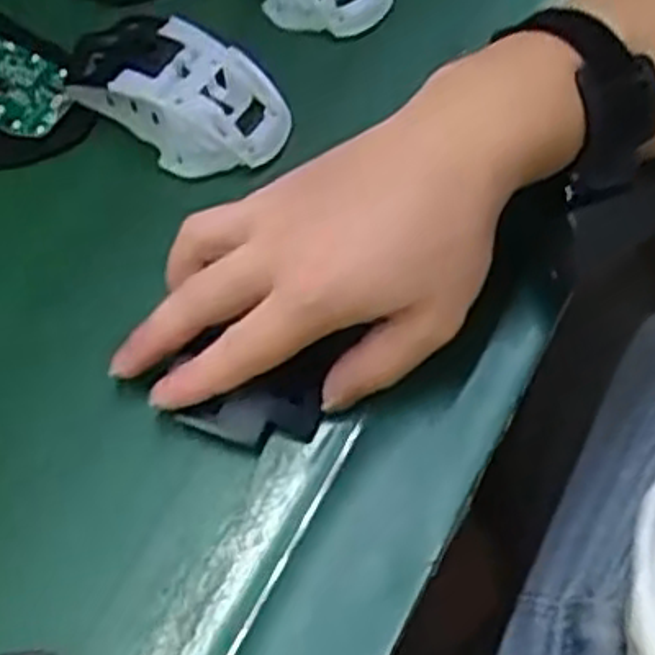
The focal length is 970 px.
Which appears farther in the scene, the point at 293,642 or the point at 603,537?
the point at 603,537

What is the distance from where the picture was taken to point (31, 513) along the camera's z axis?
0.41 meters

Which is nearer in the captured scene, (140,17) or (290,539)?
(290,539)

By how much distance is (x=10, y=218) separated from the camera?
0.46 metres

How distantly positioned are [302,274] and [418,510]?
0.11 m

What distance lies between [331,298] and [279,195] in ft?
0.19

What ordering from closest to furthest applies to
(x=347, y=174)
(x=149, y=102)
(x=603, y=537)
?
(x=347, y=174) < (x=149, y=102) < (x=603, y=537)

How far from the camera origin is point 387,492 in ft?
1.31

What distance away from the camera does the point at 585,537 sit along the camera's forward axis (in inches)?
21.43

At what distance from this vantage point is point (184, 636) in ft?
1.25

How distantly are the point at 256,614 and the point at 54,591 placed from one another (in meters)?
0.08

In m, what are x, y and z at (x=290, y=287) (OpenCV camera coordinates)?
(-0.014, -0.015, 0.364)

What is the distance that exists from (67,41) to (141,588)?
10.74 inches

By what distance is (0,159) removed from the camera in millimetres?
471

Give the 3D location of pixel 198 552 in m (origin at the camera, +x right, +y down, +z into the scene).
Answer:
(-0.053, 0.092, 0.395)

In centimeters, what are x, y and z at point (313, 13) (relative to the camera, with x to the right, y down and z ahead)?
(-0.7, -15.8, 48.3)

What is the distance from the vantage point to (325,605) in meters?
0.39

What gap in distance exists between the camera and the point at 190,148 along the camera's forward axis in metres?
0.45

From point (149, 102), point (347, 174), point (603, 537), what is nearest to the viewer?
point (347, 174)

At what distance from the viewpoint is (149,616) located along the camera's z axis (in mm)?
382

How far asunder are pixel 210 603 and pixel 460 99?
0.725ft

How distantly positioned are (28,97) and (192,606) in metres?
0.26

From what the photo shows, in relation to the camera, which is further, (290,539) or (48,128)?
(48,128)
